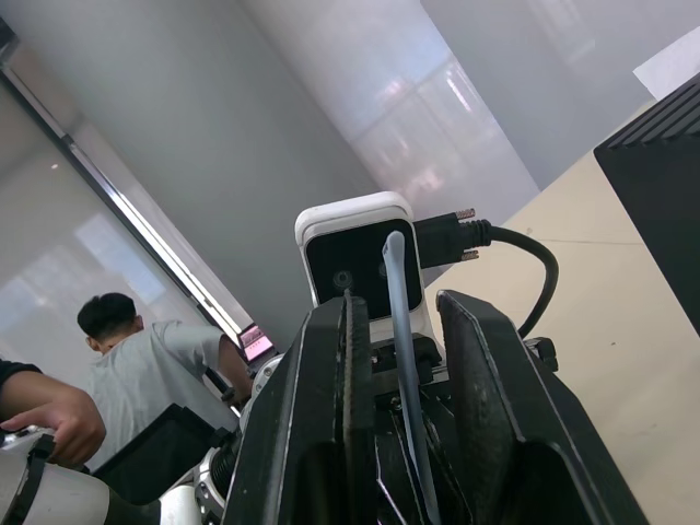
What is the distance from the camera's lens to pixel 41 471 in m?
0.276

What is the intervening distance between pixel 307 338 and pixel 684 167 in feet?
0.582

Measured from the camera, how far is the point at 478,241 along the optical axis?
0.174 metres

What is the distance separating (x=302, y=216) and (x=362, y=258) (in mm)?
29

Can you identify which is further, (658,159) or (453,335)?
(658,159)

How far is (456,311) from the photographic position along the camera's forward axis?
86mm

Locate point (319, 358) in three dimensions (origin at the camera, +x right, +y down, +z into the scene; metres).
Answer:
(-0.005, 0.016, 0.069)

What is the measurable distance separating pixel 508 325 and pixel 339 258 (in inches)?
3.66

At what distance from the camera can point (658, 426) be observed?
25.4cm

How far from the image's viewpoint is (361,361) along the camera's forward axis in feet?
0.240

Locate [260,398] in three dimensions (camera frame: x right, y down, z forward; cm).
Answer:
(-1.4, 2.2, 6.7)

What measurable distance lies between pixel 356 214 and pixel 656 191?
12.6cm

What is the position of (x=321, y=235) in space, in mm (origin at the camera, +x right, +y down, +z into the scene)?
(-12, -9, 160)

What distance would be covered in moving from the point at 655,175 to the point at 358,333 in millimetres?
161

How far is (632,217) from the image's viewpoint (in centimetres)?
18.3

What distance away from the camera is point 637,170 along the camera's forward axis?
6.87 inches

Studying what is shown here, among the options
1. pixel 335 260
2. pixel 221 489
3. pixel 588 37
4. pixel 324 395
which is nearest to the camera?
pixel 324 395

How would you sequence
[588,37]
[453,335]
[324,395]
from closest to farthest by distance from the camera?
[324,395]
[453,335]
[588,37]

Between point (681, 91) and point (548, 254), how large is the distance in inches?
3.48

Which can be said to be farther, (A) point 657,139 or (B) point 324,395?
(A) point 657,139

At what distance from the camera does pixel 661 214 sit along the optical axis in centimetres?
18.0

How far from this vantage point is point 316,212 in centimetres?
16.4

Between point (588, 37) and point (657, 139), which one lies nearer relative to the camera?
point (657, 139)
